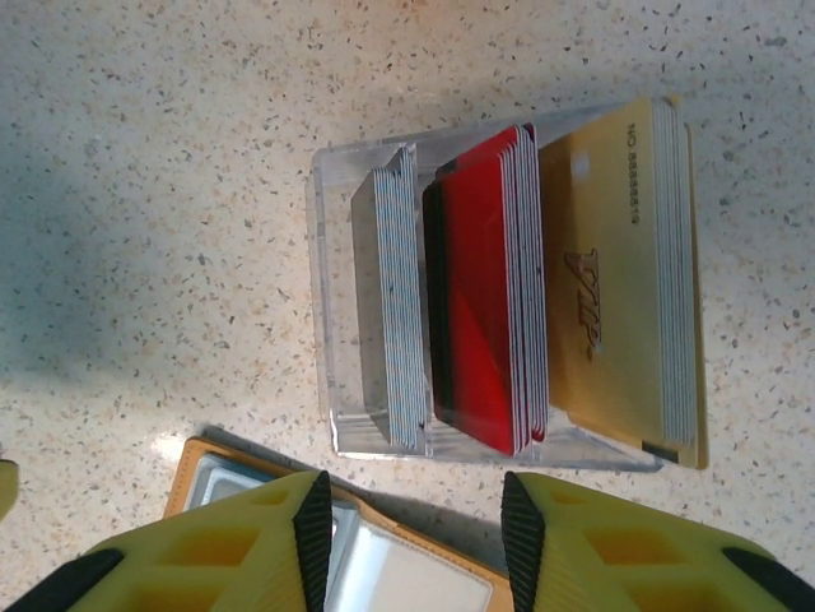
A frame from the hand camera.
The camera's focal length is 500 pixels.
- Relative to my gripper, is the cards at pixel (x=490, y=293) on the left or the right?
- Right.
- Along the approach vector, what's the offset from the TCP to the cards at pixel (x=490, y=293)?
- 64 millimetres.
